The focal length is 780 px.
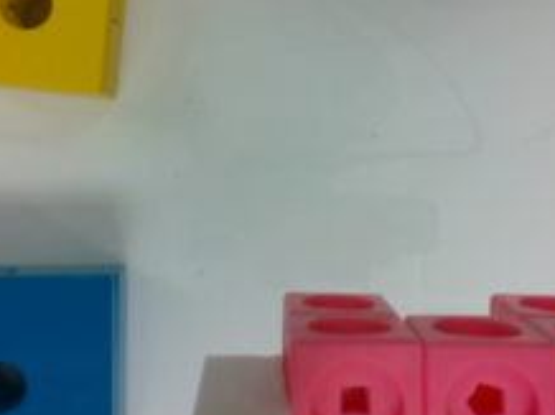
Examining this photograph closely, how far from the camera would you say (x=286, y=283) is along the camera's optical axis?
0.871 ft

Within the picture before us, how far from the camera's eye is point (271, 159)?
0.861 ft

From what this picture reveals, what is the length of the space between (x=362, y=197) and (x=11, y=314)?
0.387ft

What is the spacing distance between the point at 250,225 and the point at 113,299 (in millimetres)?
53

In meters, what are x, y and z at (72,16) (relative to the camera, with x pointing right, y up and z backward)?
(-0.061, 0.057, -0.230)

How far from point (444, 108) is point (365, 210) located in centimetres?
4.4

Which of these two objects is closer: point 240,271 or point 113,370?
point 113,370

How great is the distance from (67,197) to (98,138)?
0.072 ft

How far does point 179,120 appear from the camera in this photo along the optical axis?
26.0 centimetres

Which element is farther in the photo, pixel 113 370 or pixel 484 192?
pixel 484 192

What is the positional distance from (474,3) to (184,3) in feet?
0.32

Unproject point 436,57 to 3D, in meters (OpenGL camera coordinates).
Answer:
(0.054, 0.051, -0.263)

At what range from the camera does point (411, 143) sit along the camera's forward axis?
0.867ft

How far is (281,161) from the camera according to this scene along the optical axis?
26.3cm

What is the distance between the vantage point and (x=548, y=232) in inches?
10.57

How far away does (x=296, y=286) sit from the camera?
0.871ft

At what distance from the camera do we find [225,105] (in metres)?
0.26

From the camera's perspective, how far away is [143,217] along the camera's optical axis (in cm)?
26.2

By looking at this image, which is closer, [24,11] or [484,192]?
[24,11]

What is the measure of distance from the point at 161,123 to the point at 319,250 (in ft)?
0.22

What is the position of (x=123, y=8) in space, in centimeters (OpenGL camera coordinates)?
(-5.0, 6.5, -25.3)
